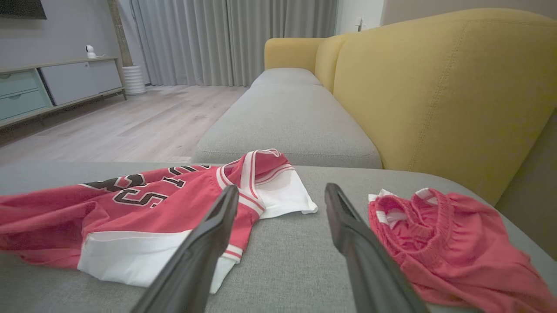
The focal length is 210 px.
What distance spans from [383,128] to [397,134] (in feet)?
0.26

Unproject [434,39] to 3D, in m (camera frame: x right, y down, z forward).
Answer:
(0.337, -0.292, 0.450)

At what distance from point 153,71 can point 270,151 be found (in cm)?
408.0

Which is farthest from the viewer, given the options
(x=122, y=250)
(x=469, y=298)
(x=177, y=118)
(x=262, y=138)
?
(x=177, y=118)

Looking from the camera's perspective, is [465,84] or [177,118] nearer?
[465,84]

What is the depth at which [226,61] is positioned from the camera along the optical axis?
3338 millimetres

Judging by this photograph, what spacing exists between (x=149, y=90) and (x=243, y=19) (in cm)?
176.1

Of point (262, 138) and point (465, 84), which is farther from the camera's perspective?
point (262, 138)

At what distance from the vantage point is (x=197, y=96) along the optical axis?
9.200ft

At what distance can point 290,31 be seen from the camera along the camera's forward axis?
309.4 centimetres

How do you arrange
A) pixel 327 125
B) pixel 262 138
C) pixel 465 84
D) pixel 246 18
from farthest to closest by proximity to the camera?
pixel 246 18 > pixel 327 125 > pixel 262 138 > pixel 465 84

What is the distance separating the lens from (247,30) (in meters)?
3.11

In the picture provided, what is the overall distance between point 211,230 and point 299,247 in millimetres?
187

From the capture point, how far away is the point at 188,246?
0.233 ft

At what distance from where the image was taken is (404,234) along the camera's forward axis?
0.25m

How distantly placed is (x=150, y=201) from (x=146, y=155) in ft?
3.99

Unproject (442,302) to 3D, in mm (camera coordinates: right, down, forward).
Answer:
(152, 121, 193)

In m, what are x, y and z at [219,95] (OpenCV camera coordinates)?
(-0.789, -1.046, 2.859)

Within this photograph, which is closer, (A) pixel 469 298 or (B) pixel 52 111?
(A) pixel 469 298

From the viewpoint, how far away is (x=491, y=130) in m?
0.45

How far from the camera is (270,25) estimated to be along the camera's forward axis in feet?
10.07

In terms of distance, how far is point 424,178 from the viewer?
0.43m

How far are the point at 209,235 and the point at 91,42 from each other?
11.440 ft
